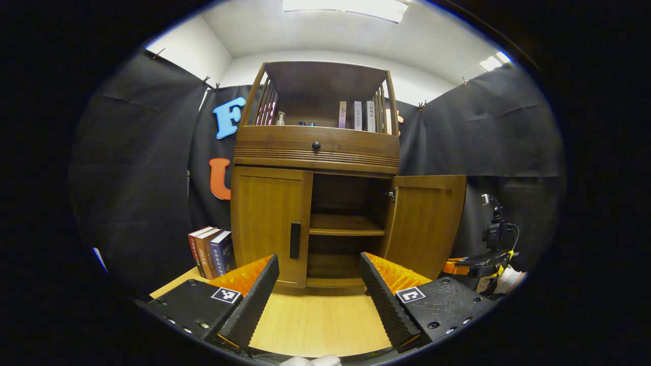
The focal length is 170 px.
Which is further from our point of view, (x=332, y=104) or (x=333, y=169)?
(x=332, y=104)

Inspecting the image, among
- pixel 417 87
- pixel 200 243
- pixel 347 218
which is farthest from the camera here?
pixel 417 87

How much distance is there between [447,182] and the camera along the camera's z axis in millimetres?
265

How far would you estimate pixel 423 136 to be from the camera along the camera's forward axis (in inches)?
41.22

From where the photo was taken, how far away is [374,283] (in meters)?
0.097

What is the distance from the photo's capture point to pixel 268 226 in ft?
1.561

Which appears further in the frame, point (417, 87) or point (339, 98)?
point (417, 87)

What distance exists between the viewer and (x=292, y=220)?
0.477 meters

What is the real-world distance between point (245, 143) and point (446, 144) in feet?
3.854

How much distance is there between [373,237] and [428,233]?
13.32 inches

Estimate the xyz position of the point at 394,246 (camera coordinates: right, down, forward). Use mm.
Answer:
(217, 211, 425)

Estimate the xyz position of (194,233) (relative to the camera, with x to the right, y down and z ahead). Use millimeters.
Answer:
(-511, 218, 471)

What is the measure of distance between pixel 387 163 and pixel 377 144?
74 mm

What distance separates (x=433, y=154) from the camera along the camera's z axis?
979 millimetres

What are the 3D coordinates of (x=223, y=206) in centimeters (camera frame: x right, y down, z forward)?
(-62.5, 15.3, 88.0)

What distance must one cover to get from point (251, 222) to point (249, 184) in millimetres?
138

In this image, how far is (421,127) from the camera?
1.051 m

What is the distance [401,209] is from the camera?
0.429 m

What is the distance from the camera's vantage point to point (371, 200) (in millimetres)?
707

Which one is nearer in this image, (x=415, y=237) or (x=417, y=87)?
(x=415, y=237)

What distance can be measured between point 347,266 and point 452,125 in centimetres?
118.8

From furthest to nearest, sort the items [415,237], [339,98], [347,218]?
[339,98] → [347,218] → [415,237]

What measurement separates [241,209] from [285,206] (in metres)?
0.147
